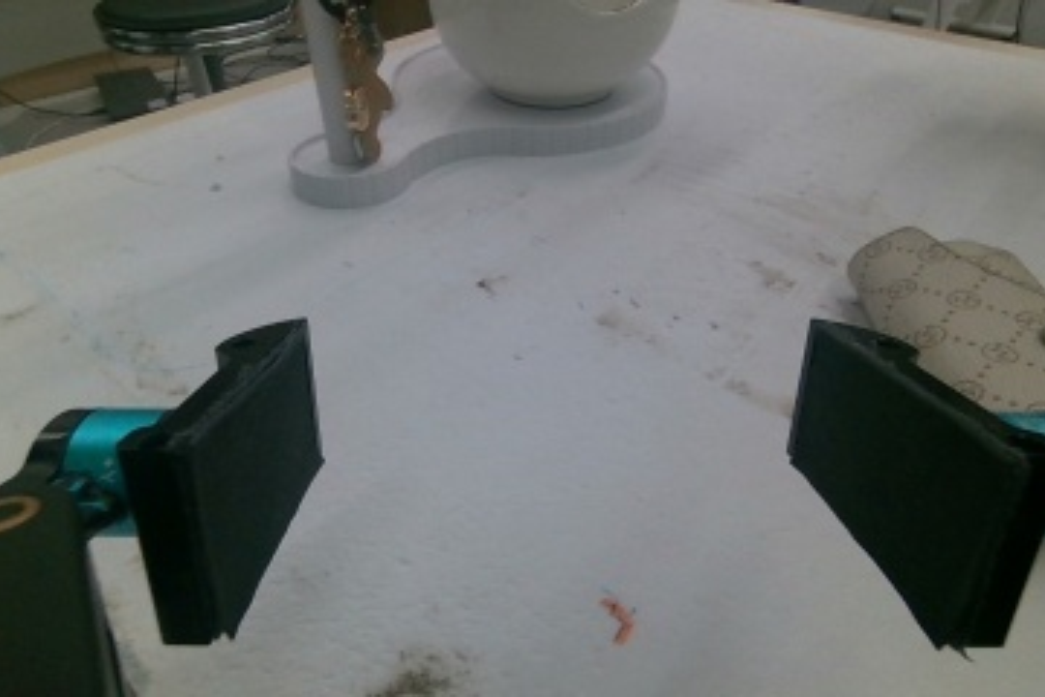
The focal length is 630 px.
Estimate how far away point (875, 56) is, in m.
0.471
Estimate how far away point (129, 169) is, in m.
0.324
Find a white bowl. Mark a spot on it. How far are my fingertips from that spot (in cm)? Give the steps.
Where the fingertips would meet: at (553, 390), depth ~ 11.4 cm
White bowl: at (552, 50), depth ~ 31.0 cm
Ahead = object depth - fingertip depth = 31.0 - 11.4 = 19.6 cm
Right of the fingertips ~ 1.7 cm
Down from the fingertips ~ -15.4 cm
Distance = sqrt(ahead**2 + right**2 + down**2) = sqrt(19.6**2 + 1.7**2 + (-15.4)**2) = 25.0 cm
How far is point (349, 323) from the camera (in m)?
0.232
